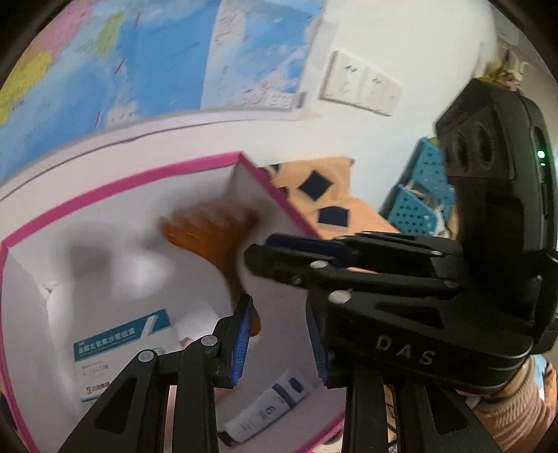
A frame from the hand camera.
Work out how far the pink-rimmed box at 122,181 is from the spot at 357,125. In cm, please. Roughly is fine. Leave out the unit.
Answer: 41
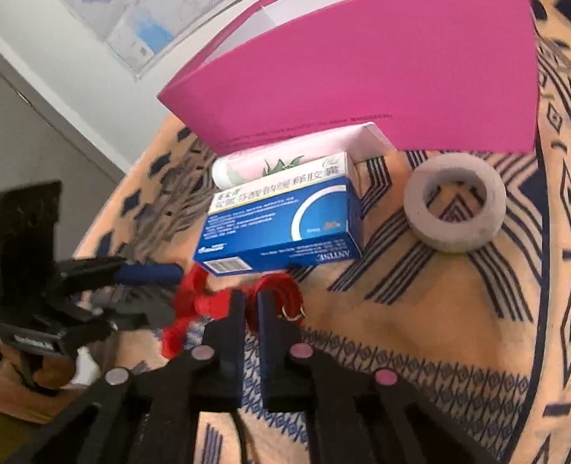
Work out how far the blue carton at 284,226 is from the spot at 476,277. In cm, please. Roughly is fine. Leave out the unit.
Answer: 10
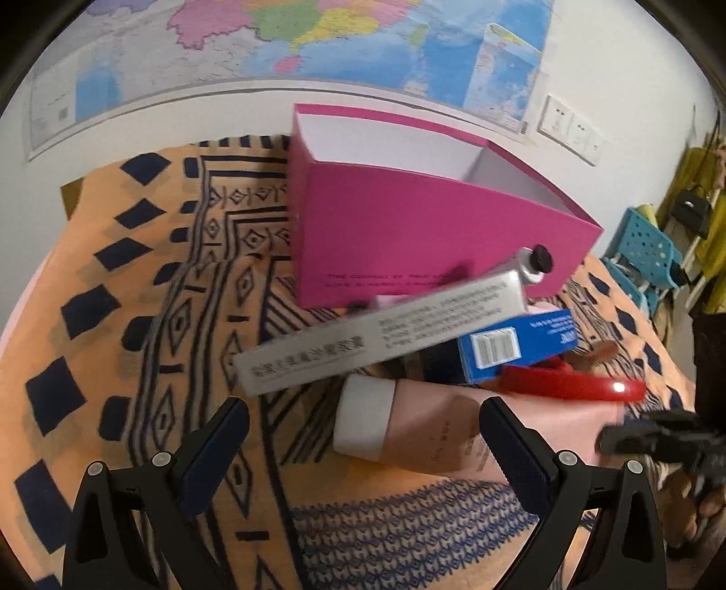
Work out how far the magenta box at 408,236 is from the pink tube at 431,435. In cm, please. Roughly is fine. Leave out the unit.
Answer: 11
